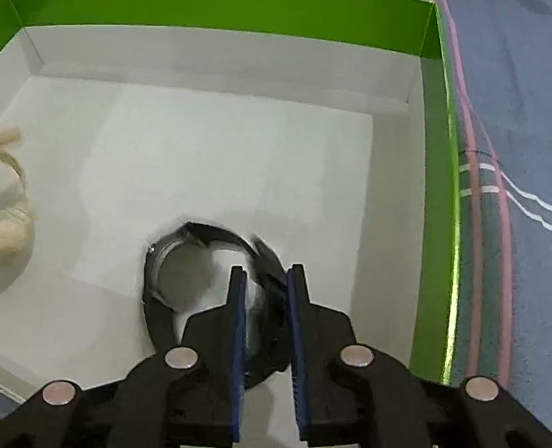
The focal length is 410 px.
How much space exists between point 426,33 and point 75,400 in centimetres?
20.5

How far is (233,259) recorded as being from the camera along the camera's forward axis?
183 mm

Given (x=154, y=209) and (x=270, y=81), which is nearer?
(x=154, y=209)

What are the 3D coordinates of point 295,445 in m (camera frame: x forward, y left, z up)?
(0.146, -0.008, -0.089)

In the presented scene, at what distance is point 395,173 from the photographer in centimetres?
20.3

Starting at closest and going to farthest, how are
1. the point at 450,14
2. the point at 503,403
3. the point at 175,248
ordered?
the point at 503,403 < the point at 175,248 < the point at 450,14

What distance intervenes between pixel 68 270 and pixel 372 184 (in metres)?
0.158

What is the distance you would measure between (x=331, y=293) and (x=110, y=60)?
0.199m

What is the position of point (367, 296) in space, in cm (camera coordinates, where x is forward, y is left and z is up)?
(17.4, -4.0, -3.2)

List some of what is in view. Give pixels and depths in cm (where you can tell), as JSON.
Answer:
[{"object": "black bangle", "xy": [152, 279]}, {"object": "green-rimmed box", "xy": [211, 12], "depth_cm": 19.5}]

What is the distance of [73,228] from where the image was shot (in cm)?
19.4

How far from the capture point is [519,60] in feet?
0.817

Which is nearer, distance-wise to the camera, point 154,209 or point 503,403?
point 503,403

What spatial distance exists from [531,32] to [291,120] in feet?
0.774

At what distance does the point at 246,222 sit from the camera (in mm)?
194

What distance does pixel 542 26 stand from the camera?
0.273 meters

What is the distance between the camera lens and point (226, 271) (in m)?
0.181

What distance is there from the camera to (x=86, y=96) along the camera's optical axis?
0.238 m
